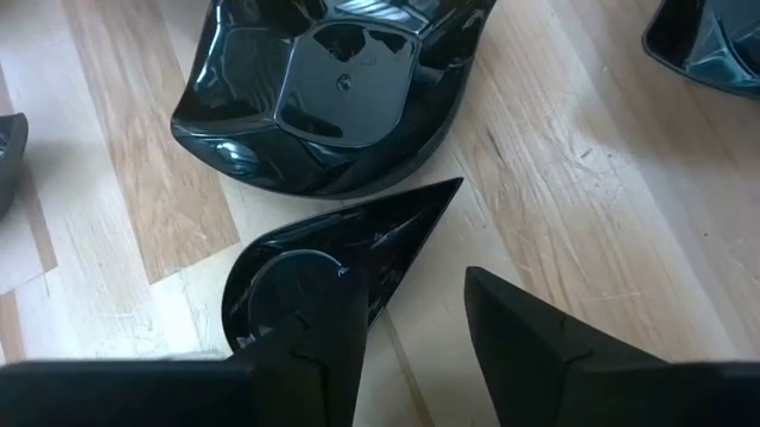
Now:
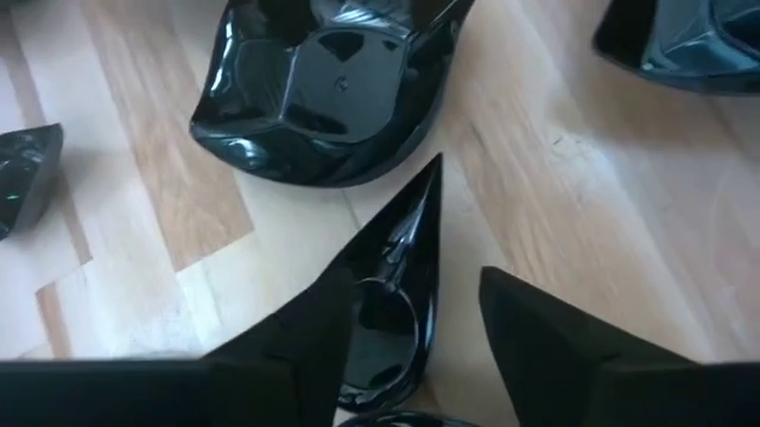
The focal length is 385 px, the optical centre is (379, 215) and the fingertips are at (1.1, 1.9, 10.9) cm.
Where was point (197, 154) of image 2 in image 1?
[179, 154]
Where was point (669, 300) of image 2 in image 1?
[711, 338]
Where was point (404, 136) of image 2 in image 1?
[417, 144]
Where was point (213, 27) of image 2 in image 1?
[202, 13]
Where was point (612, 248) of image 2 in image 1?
[645, 276]
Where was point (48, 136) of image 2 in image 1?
[11, 127]
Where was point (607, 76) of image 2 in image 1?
[643, 82]
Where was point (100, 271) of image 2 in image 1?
[66, 279]
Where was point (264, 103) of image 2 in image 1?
[255, 101]
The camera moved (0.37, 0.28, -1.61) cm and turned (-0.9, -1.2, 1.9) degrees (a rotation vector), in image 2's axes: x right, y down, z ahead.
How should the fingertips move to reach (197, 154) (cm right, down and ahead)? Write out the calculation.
In image 1: (179, 154)
Lens distortion: small
With the camera's turn undone = (179, 154) rotated by (0.9, 1.2, -1.9) degrees = (187, 155)
Shift in x = 187 - 197 = -10 px
Pixels from centre = 187 - 379 = -192 px
Depth = (focal length * move right - pixels from centre * move ahead) / shift = (385 * 0.37 - (-192) * (-1.61)) / (-10) = (142.45 - 309.12) / (-10) = -166.67 / (-10) = 16.7 cm
Right of the camera = (x - centre x) * depth / focal length = (197 - 379) * 16.7 / 385 = -7.9 cm
Down from the camera = (y - centre y) * depth / focal length = (154 - 215) * 16.7 / 385 = -2.6 cm
Offset = (right, down, depth) - fingertips = (-7.9, -2.6, 16.7) - (1.1, 1.9, 10.9) = (-9.0, -4.5, 5.8) cm
If I closed now, would that point be between the fingertips? no
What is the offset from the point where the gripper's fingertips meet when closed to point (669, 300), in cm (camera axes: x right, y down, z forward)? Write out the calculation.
In image 1: (711, 338)
Lens distortion: small
With the camera's turn undone = (711, 338) rotated by (0.9, 1.2, -1.9) degrees = (728, 322)
Shift in x = 728 - 669 = 59 px
Pixels from centre = 728 - 379 = 349 px
Depth = (focal length * move right - pixels from centre * move ahead) / shift = (385 * 0.37 - 349 * (-1.61)) / 59 = (142.45 - (-561.89)) / 59 = 704.34 / 59 = 11.9 cm
Right of the camera ~ 9.1 cm
Down from the camera ~ 2.7 cm
Offset = (right, down, depth) - fingertips = (9.1, 2.7, 11.9) - (1.1, 1.9, 10.9) = (8.0, 0.8, 1.0) cm
If I closed now, would that point be between the fingertips? no
